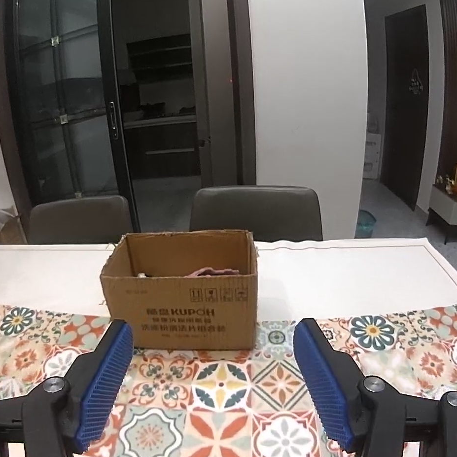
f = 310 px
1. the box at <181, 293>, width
Maybe 9.0 inches.
